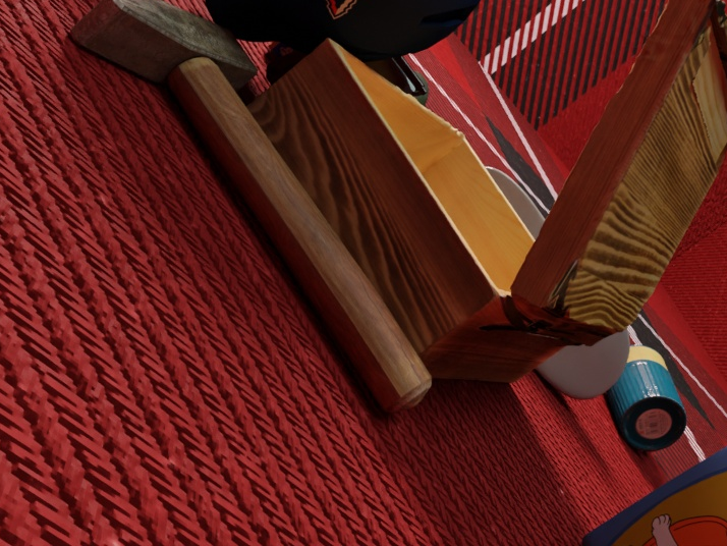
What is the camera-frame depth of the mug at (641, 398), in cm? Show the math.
Opposite edges: (630, 346), (668, 446)
Real span across the line of sight ≈ 13.0 cm
Span in the image = sqrt((668 - 630)^2 + (446 - 346)^2) = 107 px
Focal length ≈ 930 px
Depth = focal length * real span / span in the image = 930 * 13.0 / 107 = 113.0 cm
